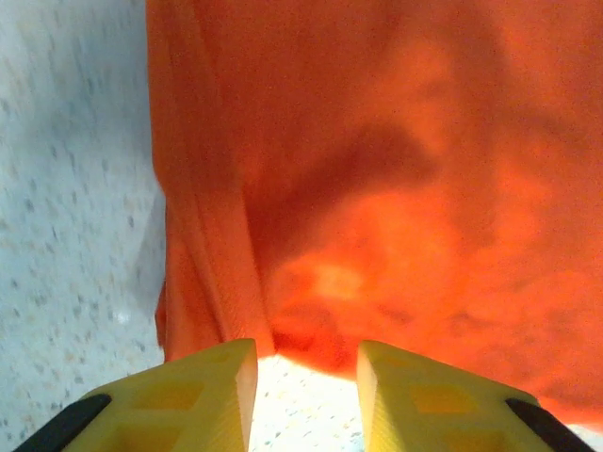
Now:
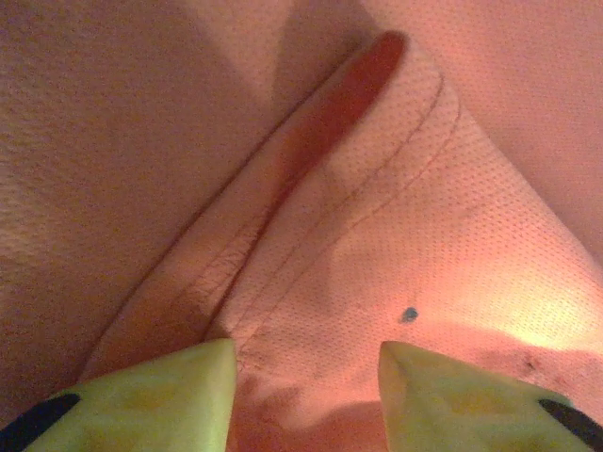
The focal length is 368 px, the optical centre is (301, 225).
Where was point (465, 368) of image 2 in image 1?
on the gripper
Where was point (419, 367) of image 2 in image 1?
on the gripper
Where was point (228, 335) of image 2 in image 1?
moved
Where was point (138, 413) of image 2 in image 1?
on the gripper
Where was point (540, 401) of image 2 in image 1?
on the gripper
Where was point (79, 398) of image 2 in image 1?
on the gripper
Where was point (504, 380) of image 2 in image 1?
on the gripper
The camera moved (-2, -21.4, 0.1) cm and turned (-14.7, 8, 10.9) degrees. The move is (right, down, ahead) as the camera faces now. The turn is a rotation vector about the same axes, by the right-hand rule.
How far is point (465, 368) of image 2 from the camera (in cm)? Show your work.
Same point in image 1: it moves with the camera, so can't triangulate
Depth by eye ≈ 7.3 cm
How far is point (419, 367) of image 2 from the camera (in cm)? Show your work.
Same point in image 1: it moves with the camera, so can't triangulate
Depth by eye ≈ 7.4 cm
